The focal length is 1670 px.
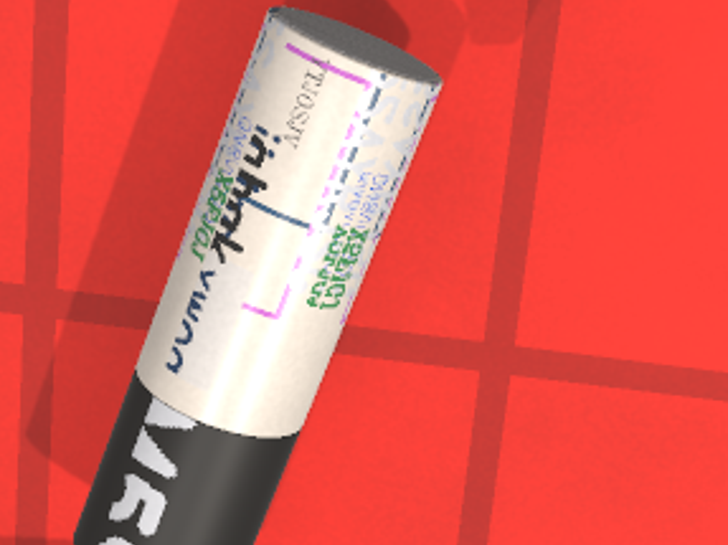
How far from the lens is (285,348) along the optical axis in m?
0.19

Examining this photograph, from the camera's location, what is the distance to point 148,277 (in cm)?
21.4

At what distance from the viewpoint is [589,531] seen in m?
0.22

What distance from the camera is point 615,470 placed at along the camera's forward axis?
0.22 m

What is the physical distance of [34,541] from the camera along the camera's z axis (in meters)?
0.23
